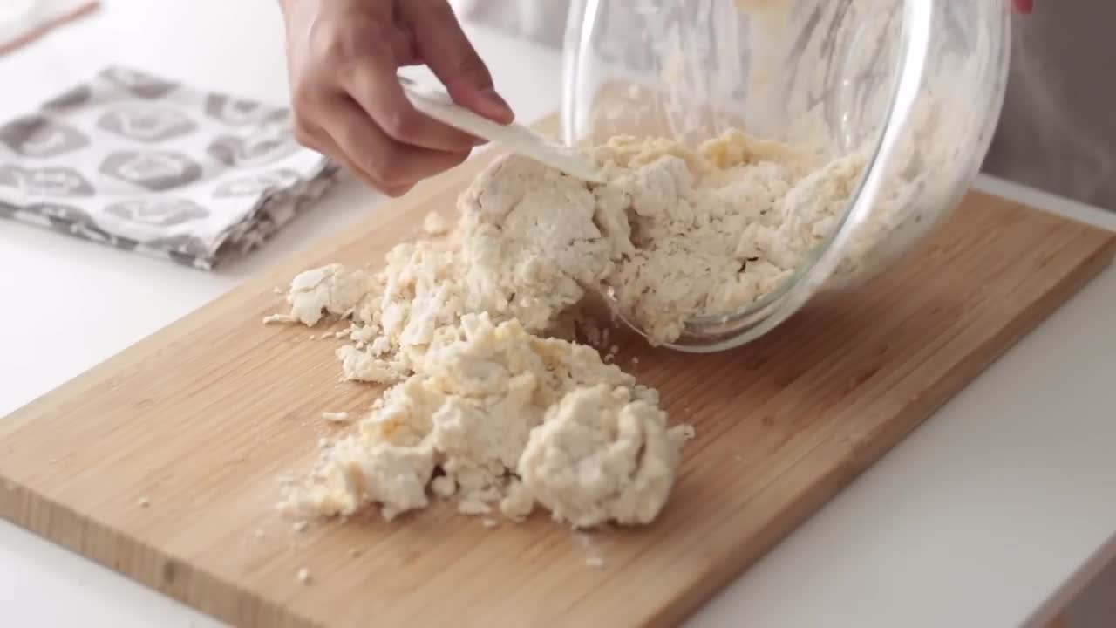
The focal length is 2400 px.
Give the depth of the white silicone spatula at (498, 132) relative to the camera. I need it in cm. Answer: roughly 128.9 cm
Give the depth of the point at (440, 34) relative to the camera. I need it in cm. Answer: roughly 133.4 cm
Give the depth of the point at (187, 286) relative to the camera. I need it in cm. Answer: roughly 148.0 cm
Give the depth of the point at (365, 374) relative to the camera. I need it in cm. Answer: roughly 132.8 cm
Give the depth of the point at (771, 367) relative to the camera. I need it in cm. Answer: roughly 134.3 cm
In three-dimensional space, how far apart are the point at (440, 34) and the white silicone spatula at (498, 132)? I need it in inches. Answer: roughly 3.2 in
